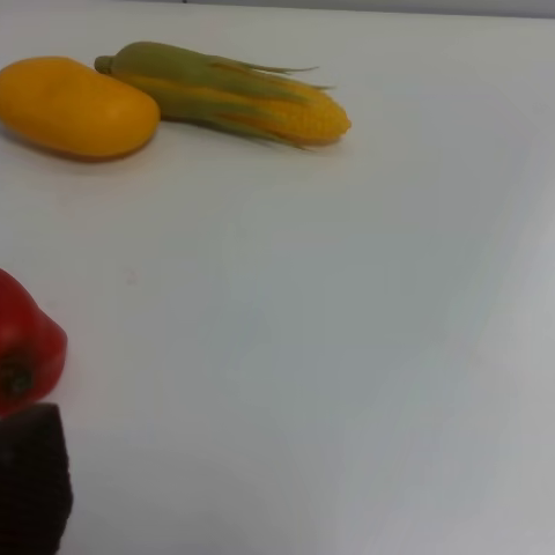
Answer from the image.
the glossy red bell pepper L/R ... left
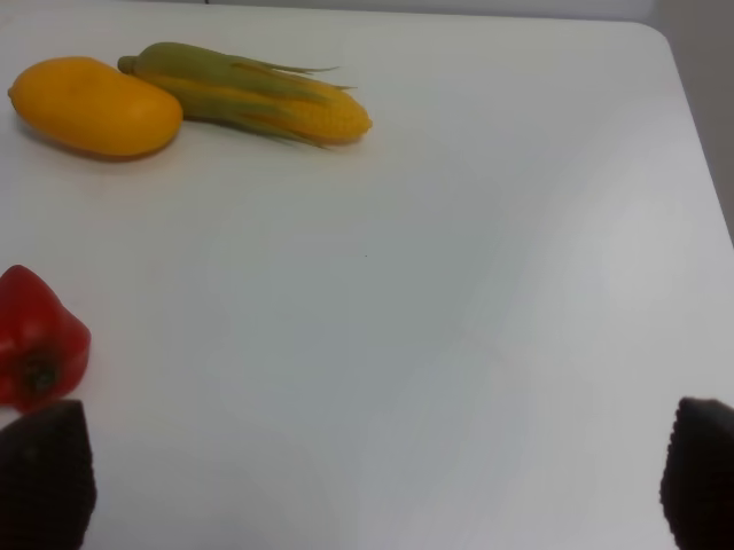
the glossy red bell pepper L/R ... left
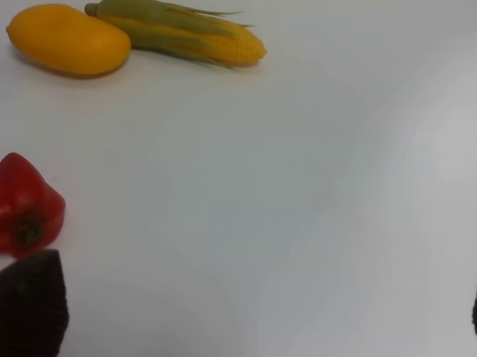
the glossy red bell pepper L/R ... left
